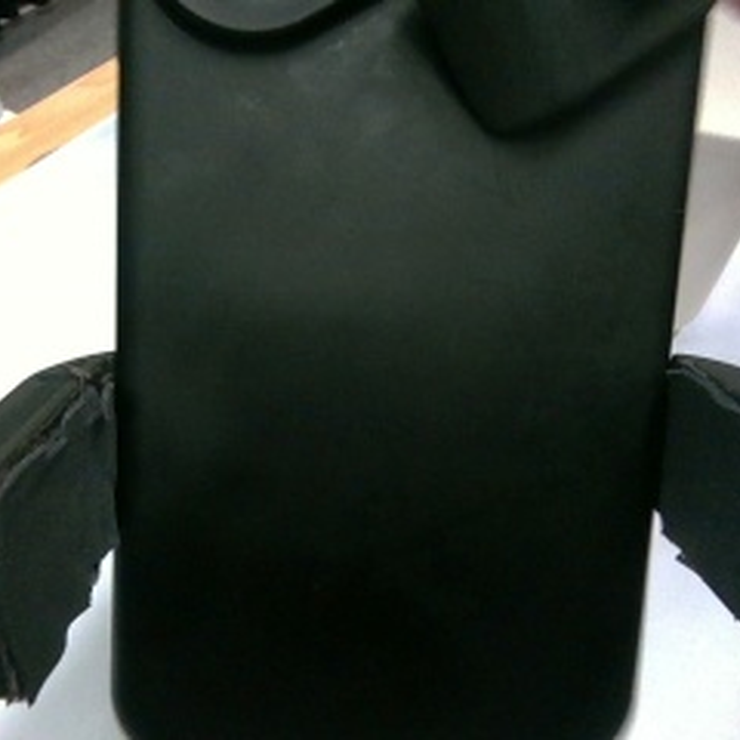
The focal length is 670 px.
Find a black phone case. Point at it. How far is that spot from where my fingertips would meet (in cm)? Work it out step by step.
Where the fingertips would meet: pixel (388, 410), depth ~ 11.2 cm
Black phone case: pixel (396, 272), depth ~ 8.4 cm
Ahead = object depth - fingertip depth = 8.4 - 11.2 = -2.8 cm
Right of the fingertips ~ -0.2 cm
Down from the fingertips ~ -1.9 cm
Distance = sqrt(ahead**2 + right**2 + down**2) = sqrt((-2.8)**2 + (-0.2)**2 + (-1.9)**2) = 3.4 cm
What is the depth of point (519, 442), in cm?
8.4
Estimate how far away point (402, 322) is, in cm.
8.4
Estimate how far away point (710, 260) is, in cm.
23.0
